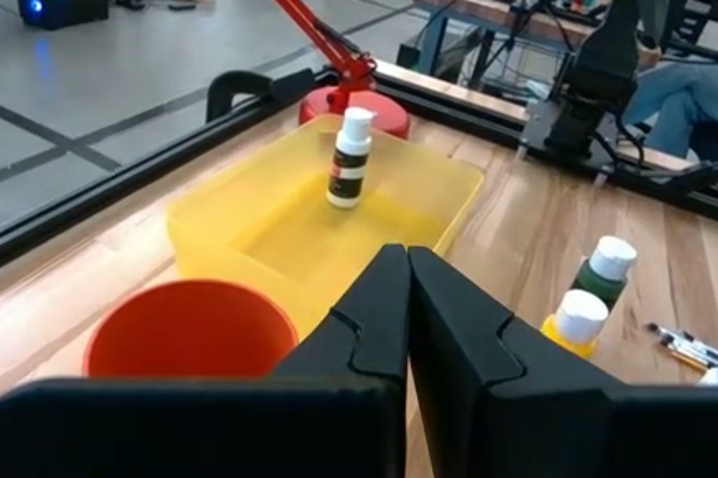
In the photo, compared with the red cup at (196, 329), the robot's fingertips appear higher.
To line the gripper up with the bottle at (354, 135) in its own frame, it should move 0.013 meters to the left and 0.070 meters down.
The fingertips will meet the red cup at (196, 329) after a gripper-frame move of 0.090 meters to the left, 0.101 meters down and 0.128 meters forward.
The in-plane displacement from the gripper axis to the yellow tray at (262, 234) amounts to 0.097 meters to the left and 0.152 meters down.
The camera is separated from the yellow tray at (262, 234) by 0.489 meters.
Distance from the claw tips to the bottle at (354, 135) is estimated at 0.398 meters.
